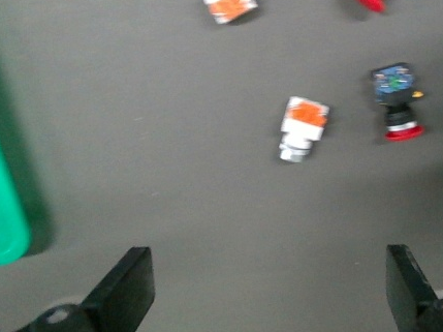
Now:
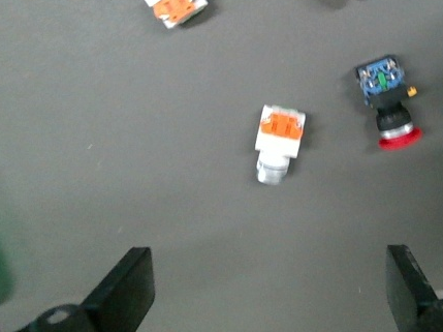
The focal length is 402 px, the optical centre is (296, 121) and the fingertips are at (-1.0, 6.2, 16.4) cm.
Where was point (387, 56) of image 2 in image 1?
[400, 63]
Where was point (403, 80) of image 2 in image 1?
[411, 84]
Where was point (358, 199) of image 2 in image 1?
[364, 182]
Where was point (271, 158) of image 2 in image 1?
[295, 140]
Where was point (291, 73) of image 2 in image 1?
[318, 71]
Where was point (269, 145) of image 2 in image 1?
[295, 129]
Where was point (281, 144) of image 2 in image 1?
[305, 129]
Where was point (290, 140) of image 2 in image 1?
[313, 126]
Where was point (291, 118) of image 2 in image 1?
[316, 108]
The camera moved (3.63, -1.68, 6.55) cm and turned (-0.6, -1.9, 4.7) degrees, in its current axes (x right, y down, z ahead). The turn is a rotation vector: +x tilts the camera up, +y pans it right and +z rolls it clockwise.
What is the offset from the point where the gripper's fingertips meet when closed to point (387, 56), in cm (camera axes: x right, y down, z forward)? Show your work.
Match in image 1: (400, 63)
Lens distortion: small
With the camera's turn undone = (400, 63) rotated by (0.6, 1.9, -4.7) degrees = (409, 49)
Disparity in x = 409 - 387 = 22 px
Pixels from centre = 409 - 296 = 113 px
Depth = (focal length * move right - pixels from centre * move ahead) / disparity = (402 * 3.63 - 113 * 6.55) / 22 = (1459.26 - 740.15) / 22 = 719.11 / 22 = 32.7 cm
Right of the camera = (x - centre x) * depth / focal length = (387 - 296) * 32.7 / 402 = 7.4 cm
Down from the camera = (y - centre y) * depth / focal length = (56 - 121) * 32.7 / 402 = -5.3 cm
From the fingertips = (right, down, depth) - fingertips = (7.4, -5.3, 32.7) - (-1.0, 6.2, 16.4) = (8.4, -11.5, 16.3) cm
Between the fingers? no
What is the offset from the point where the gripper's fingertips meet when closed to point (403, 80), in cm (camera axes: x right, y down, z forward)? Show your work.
Match in image 1: (411, 84)
Lens distortion: small
With the camera's turn undone = (411, 84) rotated by (0.6, 1.9, -4.7) degrees = (422, 69)
Disparity in x = 422 - 403 = 19 px
Pixels from centre = 422 - 296 = 126 px
Depth = (focal length * move right - pixels from centre * move ahead) / disparity = (402 * 3.63 - 126 * 6.55) / 19 = (1459.26 - 825.3) / 19 = 633.96 / 19 = 33.4 cm
Right of the camera = (x - centre x) * depth / focal length = (403 - 296) * 33.4 / 402 = 8.9 cm
Down from the camera = (y - centre y) * depth / focal length = (80 - 121) * 33.4 / 402 = -3.4 cm
From the fingertips = (right, down, depth) - fingertips = (8.9, -3.4, 33.4) - (-1.0, 6.2, 16.4) = (9.9, -9.6, 17.0) cm
Between the fingers? no
